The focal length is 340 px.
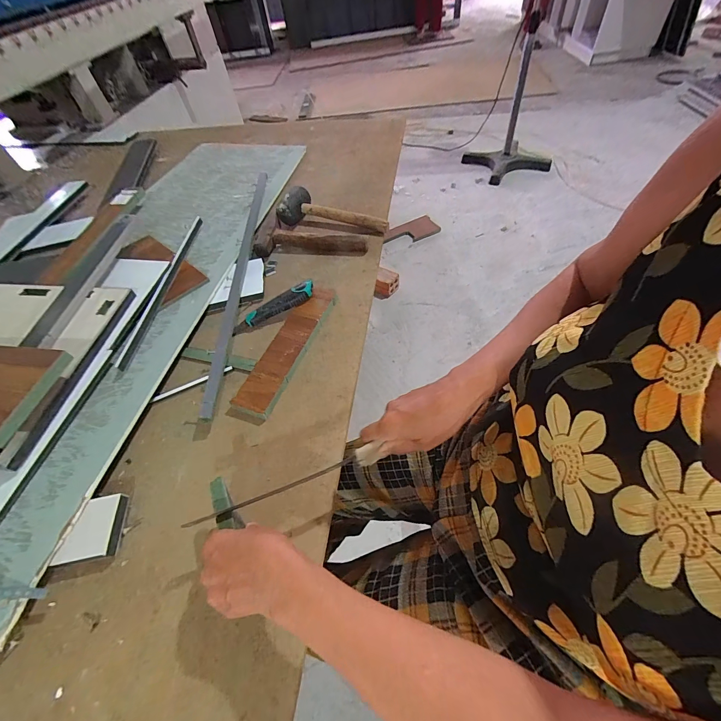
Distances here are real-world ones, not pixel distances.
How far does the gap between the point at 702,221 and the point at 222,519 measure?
17.38 inches

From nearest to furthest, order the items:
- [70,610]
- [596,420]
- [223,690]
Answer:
[596,420]
[223,690]
[70,610]

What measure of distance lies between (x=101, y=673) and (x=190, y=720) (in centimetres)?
10.6

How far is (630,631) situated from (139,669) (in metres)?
0.429

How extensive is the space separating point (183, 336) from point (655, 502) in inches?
24.48

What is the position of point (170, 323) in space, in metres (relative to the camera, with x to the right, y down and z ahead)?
(-0.330, -0.065, 0.584)

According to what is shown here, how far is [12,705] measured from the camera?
1.066ft

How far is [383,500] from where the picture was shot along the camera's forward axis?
0.492 m

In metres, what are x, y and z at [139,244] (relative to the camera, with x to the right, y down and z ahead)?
(-0.464, -0.242, 0.705)

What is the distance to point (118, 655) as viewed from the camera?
0.343 metres

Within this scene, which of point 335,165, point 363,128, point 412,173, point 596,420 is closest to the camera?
point 596,420

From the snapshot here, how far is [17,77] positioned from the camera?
82.8 cm

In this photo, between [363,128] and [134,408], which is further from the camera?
[363,128]

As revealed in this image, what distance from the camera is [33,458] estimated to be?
42.0cm

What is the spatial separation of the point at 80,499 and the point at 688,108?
112.78 inches

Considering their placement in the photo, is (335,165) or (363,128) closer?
(335,165)

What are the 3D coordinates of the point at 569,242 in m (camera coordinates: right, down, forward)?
(0.873, -0.493, 1.403)

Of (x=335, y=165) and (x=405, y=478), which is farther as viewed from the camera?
(x=335, y=165)

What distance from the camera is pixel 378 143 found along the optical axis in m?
0.996

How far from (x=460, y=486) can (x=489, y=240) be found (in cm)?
139.0

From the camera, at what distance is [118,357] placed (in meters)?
0.529

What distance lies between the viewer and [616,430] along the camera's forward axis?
0.207 metres

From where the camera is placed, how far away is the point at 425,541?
1.429 ft
